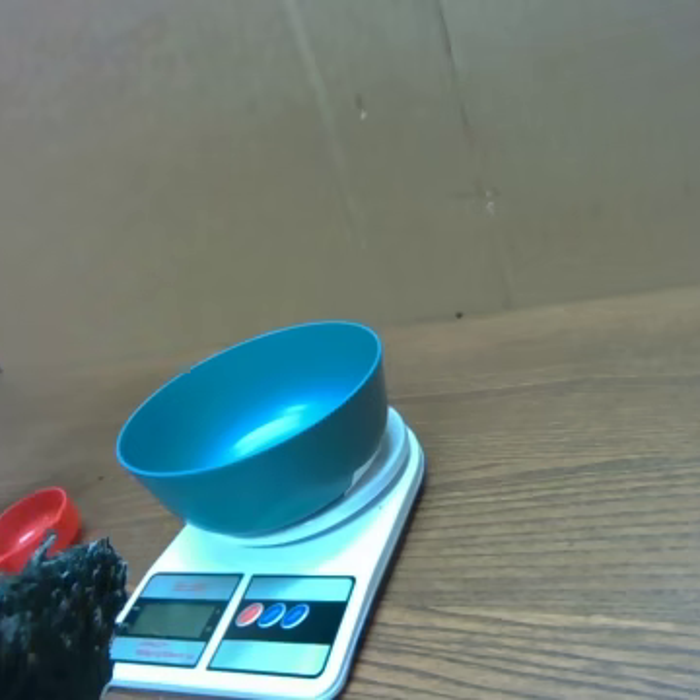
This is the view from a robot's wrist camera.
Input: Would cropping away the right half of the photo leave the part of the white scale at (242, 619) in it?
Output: yes
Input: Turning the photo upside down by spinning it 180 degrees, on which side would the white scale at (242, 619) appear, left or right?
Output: right
